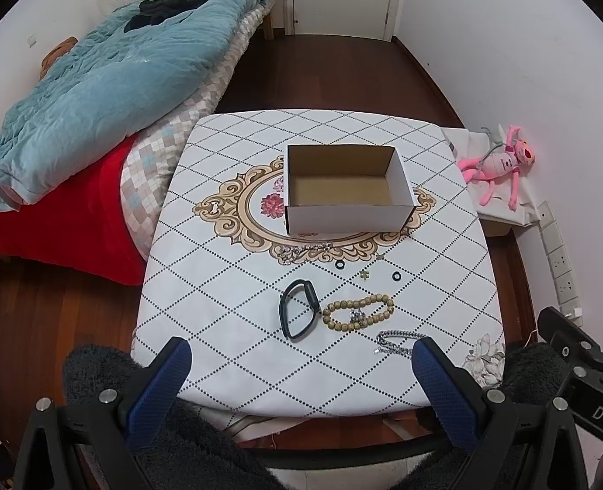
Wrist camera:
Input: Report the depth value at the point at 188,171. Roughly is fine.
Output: 46 cm
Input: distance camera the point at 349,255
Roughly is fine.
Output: 38 cm
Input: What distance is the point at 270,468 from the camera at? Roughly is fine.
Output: 27 cm
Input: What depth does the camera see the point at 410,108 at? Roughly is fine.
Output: 129 cm
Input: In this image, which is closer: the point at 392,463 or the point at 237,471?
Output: the point at 237,471
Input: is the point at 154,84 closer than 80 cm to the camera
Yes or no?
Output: yes
